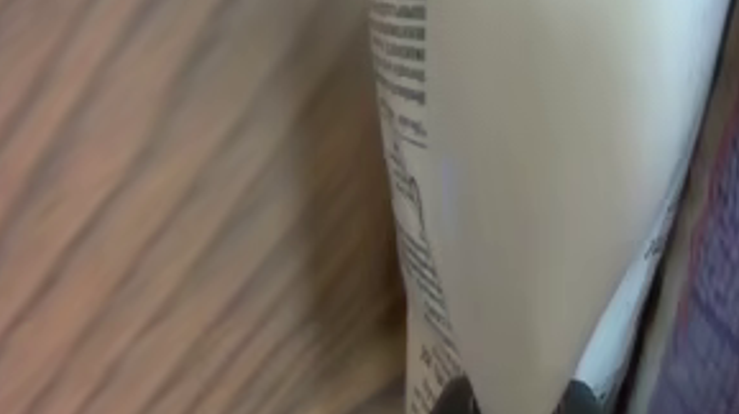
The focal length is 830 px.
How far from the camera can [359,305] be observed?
5.89 inches

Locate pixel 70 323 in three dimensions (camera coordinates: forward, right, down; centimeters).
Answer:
(16.2, -5.2, 2.0)

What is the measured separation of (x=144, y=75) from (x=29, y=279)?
0.145ft

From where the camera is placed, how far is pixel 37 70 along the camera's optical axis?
0.147 meters

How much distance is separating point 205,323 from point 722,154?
0.097 metres

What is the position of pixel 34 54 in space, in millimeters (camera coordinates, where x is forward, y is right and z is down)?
(146, -54, -26)

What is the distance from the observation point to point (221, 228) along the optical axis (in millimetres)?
150

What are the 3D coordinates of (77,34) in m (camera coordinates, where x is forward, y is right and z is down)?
(0.144, -0.047, -0.029)

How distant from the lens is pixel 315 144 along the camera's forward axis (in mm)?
141

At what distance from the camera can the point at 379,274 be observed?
147 millimetres

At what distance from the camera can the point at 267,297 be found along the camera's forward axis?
6.00 inches

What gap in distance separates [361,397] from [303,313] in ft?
0.062

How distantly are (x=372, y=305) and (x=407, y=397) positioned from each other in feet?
0.055

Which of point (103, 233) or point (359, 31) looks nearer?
point (359, 31)

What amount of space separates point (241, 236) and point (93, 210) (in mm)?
26

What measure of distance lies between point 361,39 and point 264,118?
0.85 inches

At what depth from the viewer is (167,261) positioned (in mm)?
154

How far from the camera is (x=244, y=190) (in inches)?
5.78

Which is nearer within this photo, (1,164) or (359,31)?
(359,31)

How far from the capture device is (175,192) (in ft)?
0.490
